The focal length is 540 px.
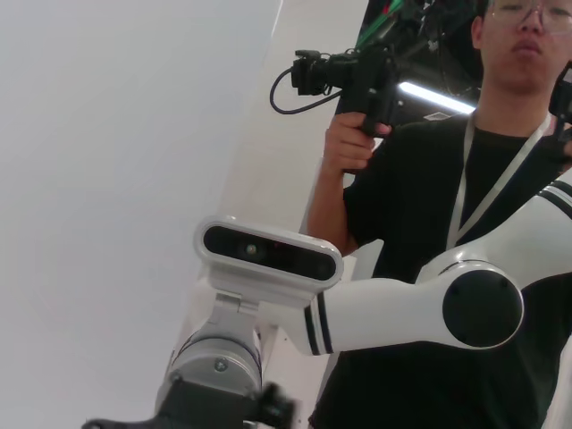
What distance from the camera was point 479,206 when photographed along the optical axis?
0.716 meters

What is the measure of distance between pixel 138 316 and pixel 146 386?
0.088 meters

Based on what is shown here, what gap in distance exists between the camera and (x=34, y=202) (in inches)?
24.93

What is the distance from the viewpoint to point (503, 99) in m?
0.715

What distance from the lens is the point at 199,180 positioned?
663 millimetres

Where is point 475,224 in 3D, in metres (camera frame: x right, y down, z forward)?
(0.255, 0.010, 0.714)

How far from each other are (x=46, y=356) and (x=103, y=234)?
158 mm

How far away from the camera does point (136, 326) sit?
0.664 m

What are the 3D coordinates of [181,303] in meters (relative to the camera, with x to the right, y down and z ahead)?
(-0.121, 0.106, 0.670)

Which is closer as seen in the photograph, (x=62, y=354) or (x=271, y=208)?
(x=62, y=354)

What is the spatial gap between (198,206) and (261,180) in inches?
31.25

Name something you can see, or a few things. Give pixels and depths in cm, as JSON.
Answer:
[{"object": "person", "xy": [447, 179], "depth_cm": 74.9}]

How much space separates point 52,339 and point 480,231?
546 mm

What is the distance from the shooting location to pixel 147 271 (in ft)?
2.168

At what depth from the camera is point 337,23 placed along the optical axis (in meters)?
1.467

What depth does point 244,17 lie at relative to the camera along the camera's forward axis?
2.162 ft
